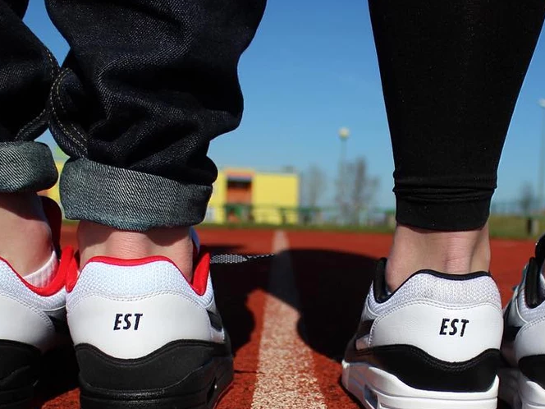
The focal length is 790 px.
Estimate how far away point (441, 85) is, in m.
0.496
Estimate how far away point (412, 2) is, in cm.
48.6
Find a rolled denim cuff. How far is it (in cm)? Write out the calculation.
Position in the image: (128, 197)
Opposite edges: (59, 186), (204, 209)
Size in the image = √((204 − 59)² + (209 − 186)²) = 147 px
Real size ≈ 9.2 cm
Depth = focal length × real size / size in the image = 790 × 9.2 / 147 = 49.4 cm
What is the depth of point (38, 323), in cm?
52.5
